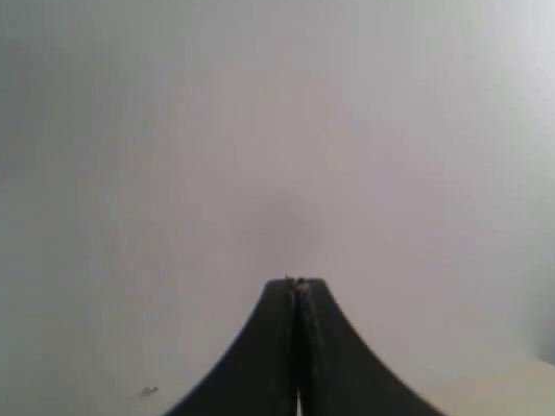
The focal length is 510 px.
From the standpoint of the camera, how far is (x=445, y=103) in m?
0.93

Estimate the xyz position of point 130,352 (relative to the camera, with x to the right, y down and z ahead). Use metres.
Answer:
(-0.209, 0.206, 0.757)

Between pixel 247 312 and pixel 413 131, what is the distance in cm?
42.7

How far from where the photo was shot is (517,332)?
1127 millimetres

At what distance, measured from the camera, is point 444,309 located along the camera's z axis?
1.02 metres

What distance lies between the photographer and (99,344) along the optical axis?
73.5 cm

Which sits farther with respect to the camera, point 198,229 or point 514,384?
point 514,384

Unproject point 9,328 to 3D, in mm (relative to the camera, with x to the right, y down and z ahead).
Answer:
(-340, 153, 679)

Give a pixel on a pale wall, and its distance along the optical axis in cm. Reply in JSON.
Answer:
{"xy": [271, 109], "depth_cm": 78.1}

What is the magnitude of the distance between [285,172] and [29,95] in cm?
37.0

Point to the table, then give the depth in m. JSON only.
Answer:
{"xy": [527, 401], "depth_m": 0.991}

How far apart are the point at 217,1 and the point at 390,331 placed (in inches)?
25.65

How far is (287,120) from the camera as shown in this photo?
0.80 m

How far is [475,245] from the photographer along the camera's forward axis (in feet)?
3.37

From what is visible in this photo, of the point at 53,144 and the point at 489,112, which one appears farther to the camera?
the point at 489,112

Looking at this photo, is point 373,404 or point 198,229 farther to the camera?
point 198,229

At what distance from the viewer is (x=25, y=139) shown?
64.2 cm

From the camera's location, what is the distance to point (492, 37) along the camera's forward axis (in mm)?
943

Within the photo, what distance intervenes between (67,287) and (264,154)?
1.086 feet
